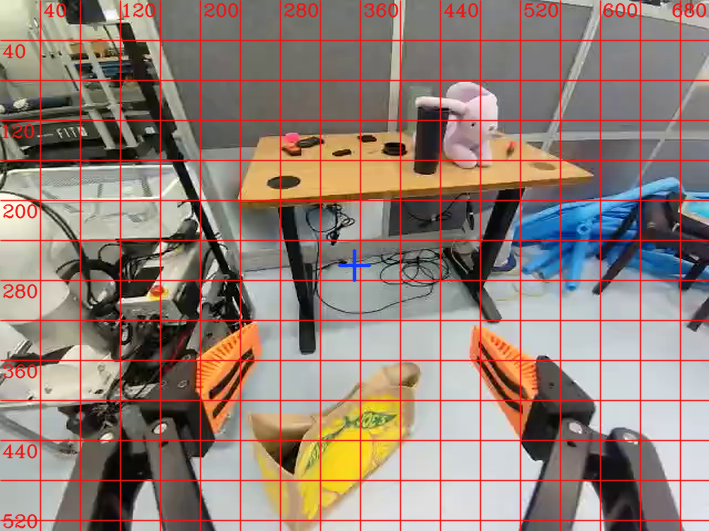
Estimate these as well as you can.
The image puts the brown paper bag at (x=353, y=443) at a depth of 737mm.
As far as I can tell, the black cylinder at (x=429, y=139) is 736mm from the camera.
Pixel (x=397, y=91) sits 1136mm from the camera.
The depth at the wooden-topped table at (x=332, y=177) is 768mm.
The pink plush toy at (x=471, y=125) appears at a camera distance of 780mm.
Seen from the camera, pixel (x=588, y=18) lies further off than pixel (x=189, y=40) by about 170mm.
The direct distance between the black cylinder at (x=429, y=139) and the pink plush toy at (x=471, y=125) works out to 157mm.
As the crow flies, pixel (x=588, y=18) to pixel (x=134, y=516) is 2442mm.
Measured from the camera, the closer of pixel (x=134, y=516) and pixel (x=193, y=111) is pixel (x=134, y=516).
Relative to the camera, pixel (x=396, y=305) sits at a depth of 1330mm.
